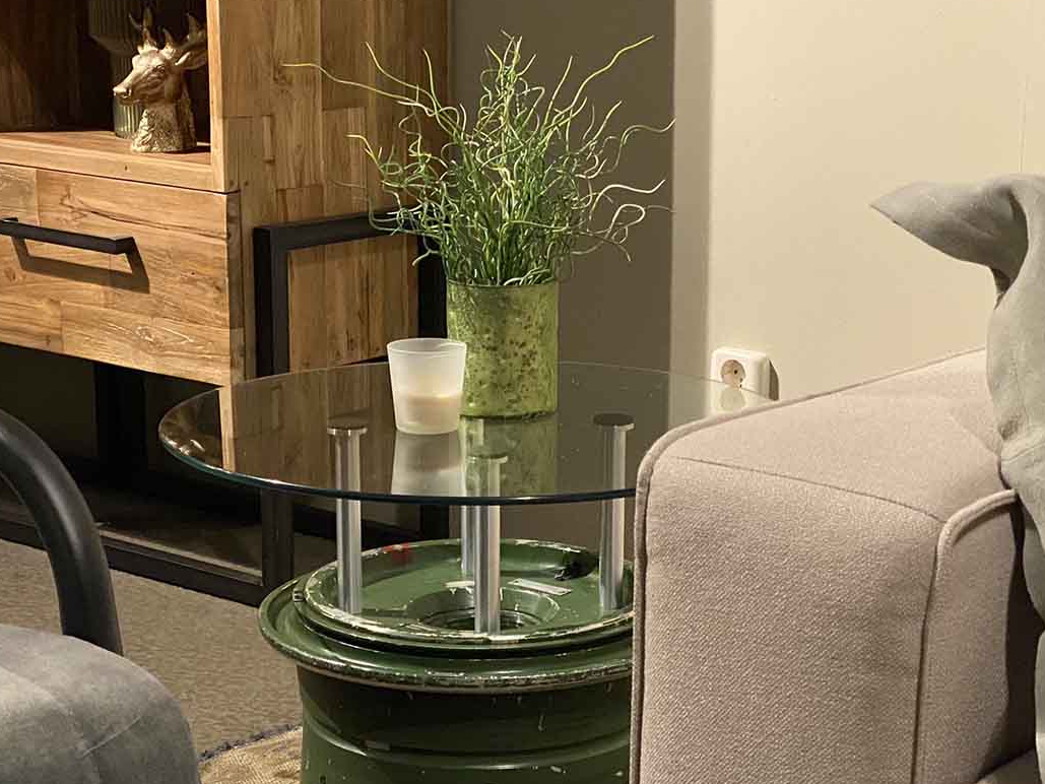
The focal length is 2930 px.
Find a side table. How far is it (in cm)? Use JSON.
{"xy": [452, 642], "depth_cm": 301.4}
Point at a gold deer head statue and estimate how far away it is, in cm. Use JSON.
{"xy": [164, 86], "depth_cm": 408.5}
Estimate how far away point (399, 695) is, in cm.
301.5
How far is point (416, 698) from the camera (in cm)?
300.8
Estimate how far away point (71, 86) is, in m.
4.521
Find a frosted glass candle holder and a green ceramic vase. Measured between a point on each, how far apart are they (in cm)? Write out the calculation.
Frosted glass candle holder: at (427, 383), depth ≈ 307.3 cm
Green ceramic vase: at (507, 348), depth ≈ 310.3 cm
Offset in the image plane ≈ 9.3 cm
Depth offset = 310.3 - 307.3 = 3.0 cm
Total distance = √(offset in the image plane² + depth offset²) = √(9.3² + 3.0²) = 9.8 cm
